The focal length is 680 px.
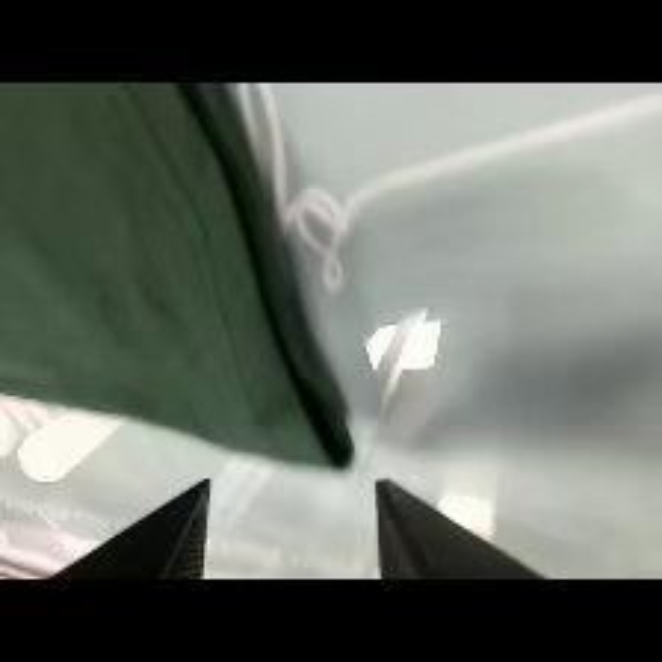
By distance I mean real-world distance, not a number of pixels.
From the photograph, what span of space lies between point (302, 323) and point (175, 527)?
6.2 cm

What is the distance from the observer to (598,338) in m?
0.14

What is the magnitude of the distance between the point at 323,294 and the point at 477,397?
45mm

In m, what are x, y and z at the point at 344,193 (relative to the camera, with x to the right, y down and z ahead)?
(0.012, -0.037, 0.145)

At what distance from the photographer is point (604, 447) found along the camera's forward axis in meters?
0.15

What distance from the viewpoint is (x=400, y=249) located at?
147mm

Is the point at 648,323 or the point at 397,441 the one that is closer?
the point at 648,323

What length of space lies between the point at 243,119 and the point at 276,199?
0.02m

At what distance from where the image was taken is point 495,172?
125 mm

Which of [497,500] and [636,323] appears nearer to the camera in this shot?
[636,323]

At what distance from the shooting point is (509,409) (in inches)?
6.33

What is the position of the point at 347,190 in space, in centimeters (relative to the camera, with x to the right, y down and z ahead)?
(1.3, -3.8, 14.4)

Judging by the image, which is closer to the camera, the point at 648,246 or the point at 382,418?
the point at 648,246

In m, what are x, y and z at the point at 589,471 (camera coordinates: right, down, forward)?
(0.071, 0.025, 0.160)

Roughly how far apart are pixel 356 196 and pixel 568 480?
8.7 cm

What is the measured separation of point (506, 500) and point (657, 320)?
0.07m

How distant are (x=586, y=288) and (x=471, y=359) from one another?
3.3cm

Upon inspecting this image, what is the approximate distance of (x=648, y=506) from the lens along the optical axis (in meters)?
0.16

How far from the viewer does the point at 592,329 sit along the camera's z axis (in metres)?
0.14

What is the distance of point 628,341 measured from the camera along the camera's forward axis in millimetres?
133

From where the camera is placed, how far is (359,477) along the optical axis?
0.697 feet
